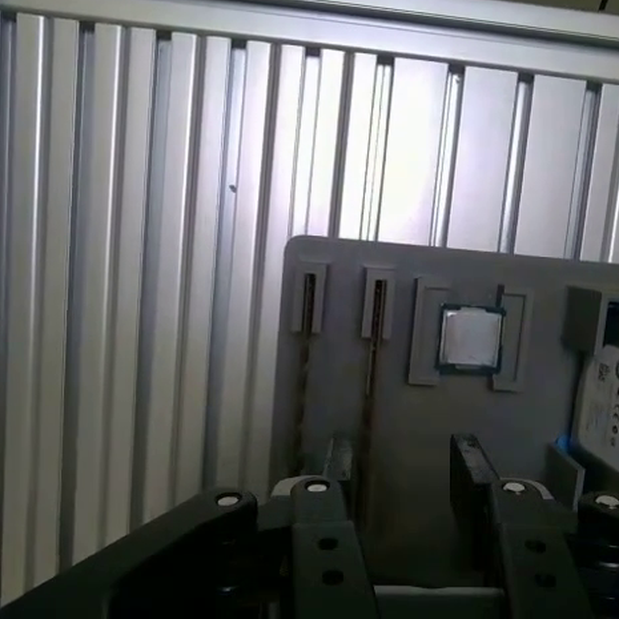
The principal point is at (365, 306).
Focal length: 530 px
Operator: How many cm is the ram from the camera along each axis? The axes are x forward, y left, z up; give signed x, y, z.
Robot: (29.3, -0.4, -4.2)
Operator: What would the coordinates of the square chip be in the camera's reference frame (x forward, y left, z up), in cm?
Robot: (28.5, -5.7, -1.7)
